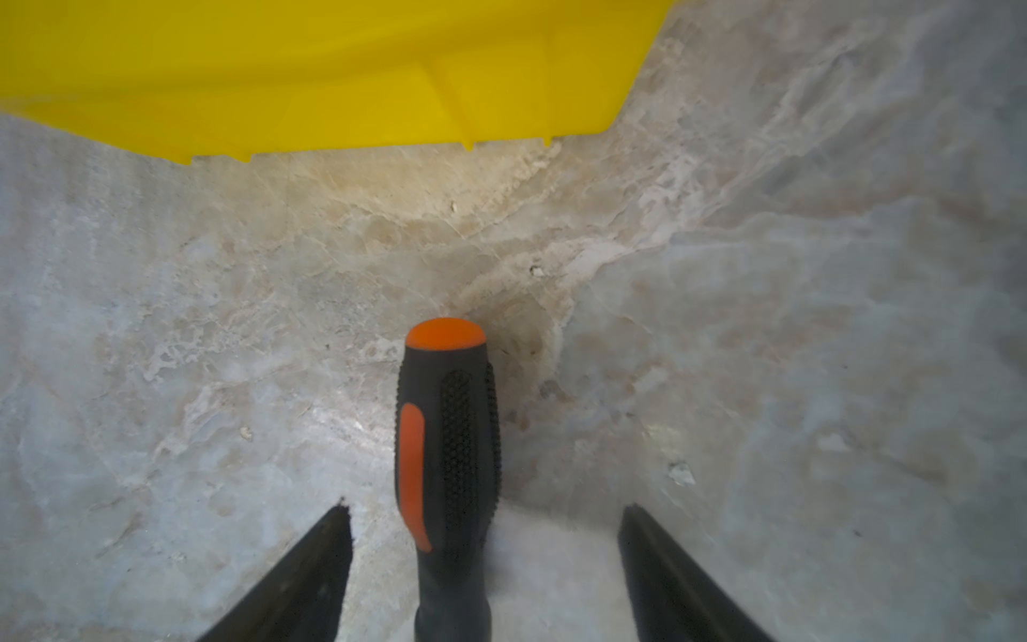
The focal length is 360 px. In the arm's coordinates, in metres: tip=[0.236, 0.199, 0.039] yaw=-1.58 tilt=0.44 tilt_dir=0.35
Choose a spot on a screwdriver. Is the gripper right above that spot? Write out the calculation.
Screwdriver: pixel (447, 444)
Where the gripper would land: (488, 516)
Error right in the image ~ -0.010 m
Error up in the image ~ 0.020 m
Image right, in the arm's axes = (cos(yaw), sin(yaw)) = (cos(-1.58), sin(-1.58)) = (-0.009, -1.000)
Image up, in the arm's axes = (-sin(yaw), cos(yaw)) = (1.000, -0.009)
Move = error right * image right + error up * image up = -0.010 * (-0.009, -1.000) + 0.020 * (1.000, -0.009) = (0.020, 0.010) m
Goal = tip + move = (0.236, 0.199) + (0.020, 0.010) = (0.256, 0.209) m
Distance to move = sqrt(0.020**2 + 0.010**2) = 0.022 m
Lined up (within 0.02 m)? 0.022 >= 0.02, so no
